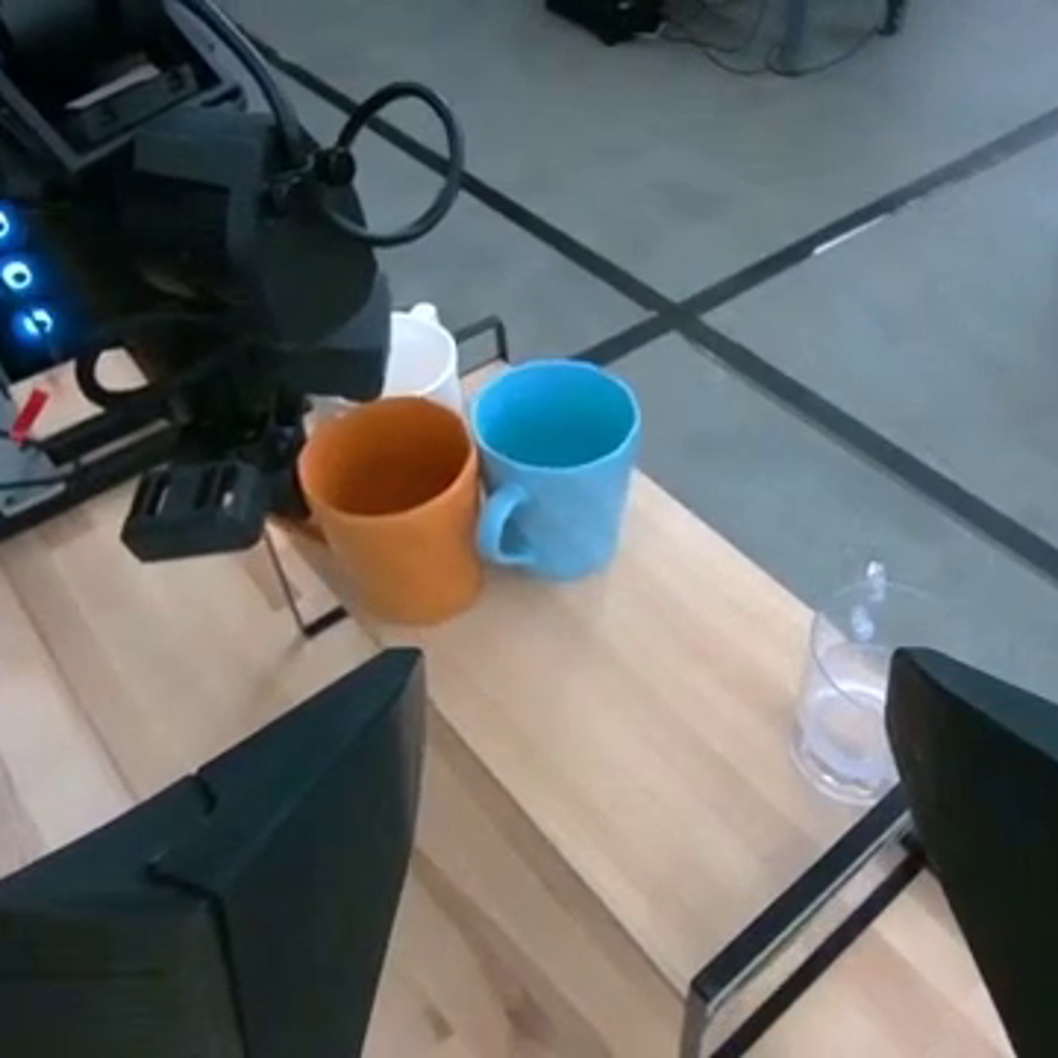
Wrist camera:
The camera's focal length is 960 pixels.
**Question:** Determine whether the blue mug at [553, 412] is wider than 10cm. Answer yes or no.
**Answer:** No.

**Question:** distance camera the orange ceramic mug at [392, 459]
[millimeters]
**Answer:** 522mm.

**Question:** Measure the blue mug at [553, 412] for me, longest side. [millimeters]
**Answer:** 117mm.

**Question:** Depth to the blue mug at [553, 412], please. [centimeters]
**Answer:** 53.6cm.

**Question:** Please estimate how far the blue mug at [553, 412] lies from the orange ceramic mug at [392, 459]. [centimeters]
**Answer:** 9.3cm.

